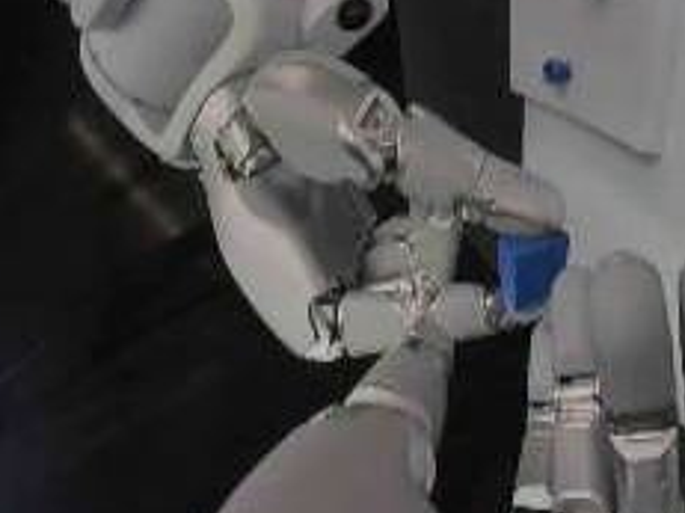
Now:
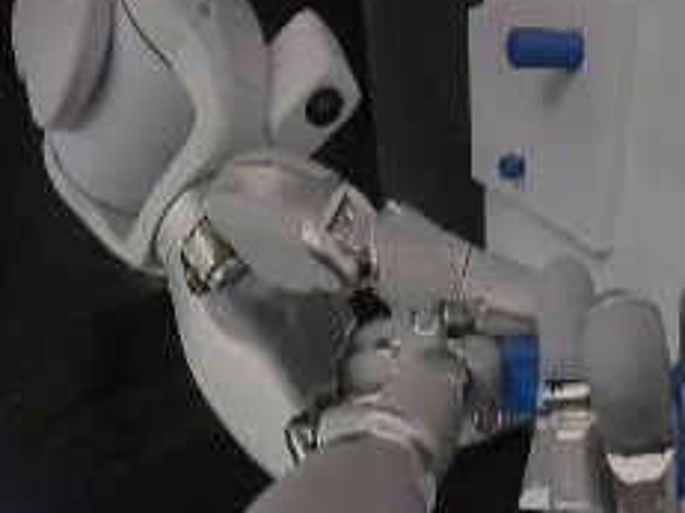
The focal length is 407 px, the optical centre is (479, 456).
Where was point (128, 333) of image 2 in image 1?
[154, 279]
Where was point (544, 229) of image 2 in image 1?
[591, 134]
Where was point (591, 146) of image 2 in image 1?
[643, 45]
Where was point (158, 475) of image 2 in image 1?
[187, 415]
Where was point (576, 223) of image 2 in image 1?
[627, 125]
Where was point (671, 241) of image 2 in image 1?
out of view
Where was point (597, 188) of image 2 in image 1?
[649, 87]
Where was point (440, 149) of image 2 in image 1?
[477, 65]
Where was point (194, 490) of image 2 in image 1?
[223, 427]
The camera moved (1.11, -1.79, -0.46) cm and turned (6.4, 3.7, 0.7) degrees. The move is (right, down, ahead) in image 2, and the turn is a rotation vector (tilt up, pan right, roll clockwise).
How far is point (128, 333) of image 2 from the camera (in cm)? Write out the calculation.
Match in image 1: (154, 279)
Lens distortion: too large to triangulate
Depth by eye: about 114.0 cm
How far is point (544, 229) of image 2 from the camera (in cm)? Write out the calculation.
Match in image 1: (591, 134)
Lens distortion: too large to triangulate
Depth by eye: about 22.6 cm
